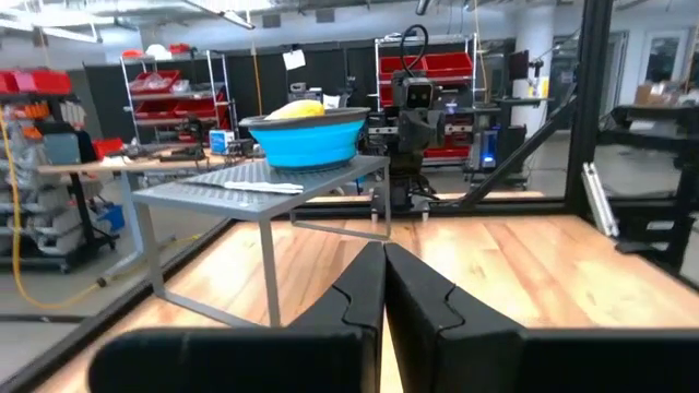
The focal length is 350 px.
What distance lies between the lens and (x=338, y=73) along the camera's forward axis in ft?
13.79

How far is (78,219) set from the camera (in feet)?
8.52

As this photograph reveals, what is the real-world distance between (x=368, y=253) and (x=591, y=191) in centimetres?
73.7

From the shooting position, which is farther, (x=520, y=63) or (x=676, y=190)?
(x=520, y=63)

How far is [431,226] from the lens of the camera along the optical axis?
70.9cm

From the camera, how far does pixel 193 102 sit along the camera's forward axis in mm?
4265

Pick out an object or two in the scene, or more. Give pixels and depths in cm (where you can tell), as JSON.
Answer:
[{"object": "yellow fruit", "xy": [295, 109]}, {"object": "bowl", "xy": [308, 138], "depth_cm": 48.1}, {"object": "knife", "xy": [262, 187], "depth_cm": 42.5}]

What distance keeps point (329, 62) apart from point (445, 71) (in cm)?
135.6

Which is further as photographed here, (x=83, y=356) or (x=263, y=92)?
(x=263, y=92)

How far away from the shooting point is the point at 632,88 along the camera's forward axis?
4273mm

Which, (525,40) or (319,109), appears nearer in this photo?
(319,109)

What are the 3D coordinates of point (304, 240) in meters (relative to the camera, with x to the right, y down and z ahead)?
(-0.092, 0.078, 0.675)

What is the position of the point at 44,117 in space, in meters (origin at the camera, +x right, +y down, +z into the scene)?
(-2.045, -0.546, 2.317)

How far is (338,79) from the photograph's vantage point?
4.20 meters

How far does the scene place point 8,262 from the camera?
2.48 metres

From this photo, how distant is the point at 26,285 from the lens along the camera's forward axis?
2.29m

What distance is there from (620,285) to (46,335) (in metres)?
2.35

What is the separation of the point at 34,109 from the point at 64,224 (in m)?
0.79
